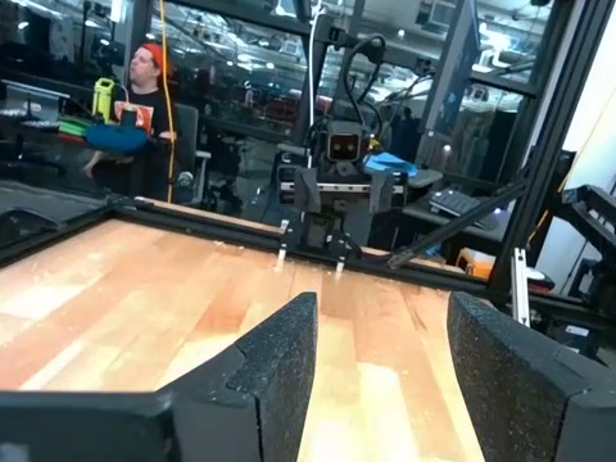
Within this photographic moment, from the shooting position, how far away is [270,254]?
777 mm

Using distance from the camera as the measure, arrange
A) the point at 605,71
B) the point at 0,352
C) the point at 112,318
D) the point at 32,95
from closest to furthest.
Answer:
1. the point at 0,352
2. the point at 112,318
3. the point at 32,95
4. the point at 605,71

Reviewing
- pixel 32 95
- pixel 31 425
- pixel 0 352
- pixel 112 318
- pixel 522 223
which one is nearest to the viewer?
pixel 31 425

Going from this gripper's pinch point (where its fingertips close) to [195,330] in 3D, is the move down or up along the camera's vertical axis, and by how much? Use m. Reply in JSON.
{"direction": "down", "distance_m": 0.095}

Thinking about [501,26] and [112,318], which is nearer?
[112,318]

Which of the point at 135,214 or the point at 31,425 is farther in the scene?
the point at 135,214

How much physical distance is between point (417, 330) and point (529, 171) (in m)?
0.376

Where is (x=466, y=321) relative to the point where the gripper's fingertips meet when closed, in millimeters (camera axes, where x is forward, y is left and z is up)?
(-19, -16, 0)

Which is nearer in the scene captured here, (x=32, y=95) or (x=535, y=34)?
(x=32, y=95)

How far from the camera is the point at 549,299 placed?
0.794 metres

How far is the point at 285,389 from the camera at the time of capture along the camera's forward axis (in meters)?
0.072

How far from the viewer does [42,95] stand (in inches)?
85.47

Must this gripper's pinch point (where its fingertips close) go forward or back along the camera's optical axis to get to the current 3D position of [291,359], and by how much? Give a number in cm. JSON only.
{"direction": "back", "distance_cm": 3.2}

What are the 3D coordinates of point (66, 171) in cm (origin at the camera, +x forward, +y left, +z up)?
(350.4, 193.8, 48.0)

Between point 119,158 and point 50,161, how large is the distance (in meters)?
1.689

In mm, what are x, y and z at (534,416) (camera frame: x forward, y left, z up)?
(63, -36, -30)

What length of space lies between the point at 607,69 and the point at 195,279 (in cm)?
326.9

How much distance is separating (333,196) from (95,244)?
1.209ft

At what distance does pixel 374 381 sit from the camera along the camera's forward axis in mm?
456

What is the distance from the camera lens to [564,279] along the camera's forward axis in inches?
128.07

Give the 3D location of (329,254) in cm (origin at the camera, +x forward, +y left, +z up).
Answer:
(76.9, -4.1, -4.4)

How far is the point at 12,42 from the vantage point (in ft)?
9.900

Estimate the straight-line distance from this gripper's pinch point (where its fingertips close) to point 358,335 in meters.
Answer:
0.459

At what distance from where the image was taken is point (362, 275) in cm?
77.4

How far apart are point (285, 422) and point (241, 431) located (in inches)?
0.89

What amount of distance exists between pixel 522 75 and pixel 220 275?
3.446 metres

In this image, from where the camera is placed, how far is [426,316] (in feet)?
2.133
